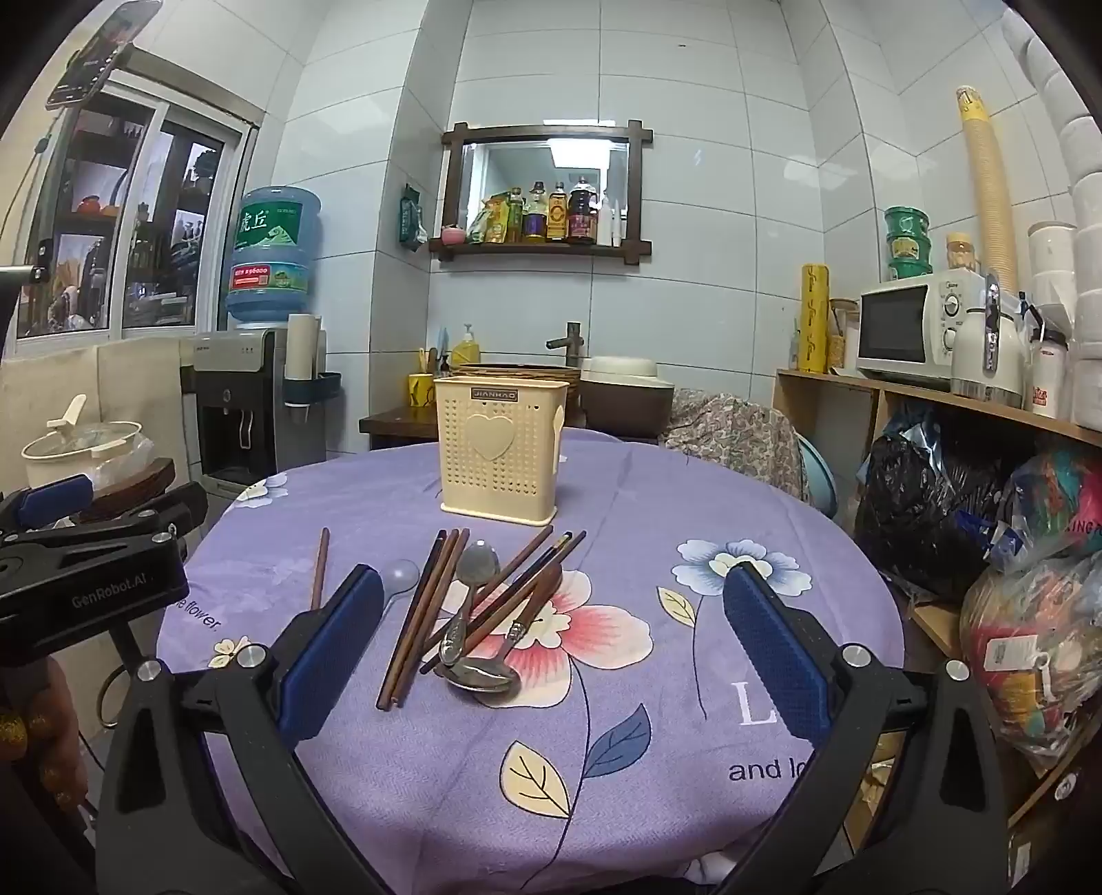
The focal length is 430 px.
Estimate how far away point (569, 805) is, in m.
0.142
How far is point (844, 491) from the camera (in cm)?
110.8
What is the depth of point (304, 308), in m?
1.029
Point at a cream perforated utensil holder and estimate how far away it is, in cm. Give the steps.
Position in the image: (499, 427)
Endpoints: (440, 443), (558, 454)
Size in pixels = √((558 - 440)² + (454 - 443)²) = 119 px
Actual size ≈ 13.4 cm
Depth = focal length · actual size / size in pixels = 430 · 13.4 / 119 = 48.4 cm
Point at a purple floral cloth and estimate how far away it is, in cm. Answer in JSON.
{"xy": [640, 747], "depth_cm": 17.7}
